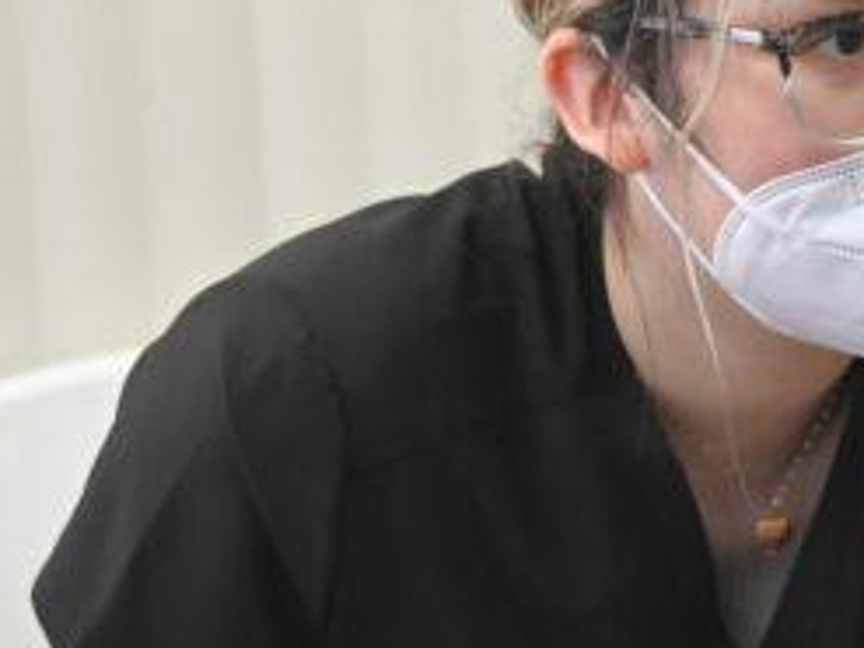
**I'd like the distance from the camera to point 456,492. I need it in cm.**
119.7 centimeters.

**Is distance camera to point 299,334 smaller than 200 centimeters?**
Yes.

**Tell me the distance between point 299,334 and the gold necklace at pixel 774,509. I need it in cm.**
15.9 centimeters.

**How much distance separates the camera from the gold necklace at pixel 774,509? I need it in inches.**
49.6 inches.

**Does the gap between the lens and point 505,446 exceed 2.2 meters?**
No.

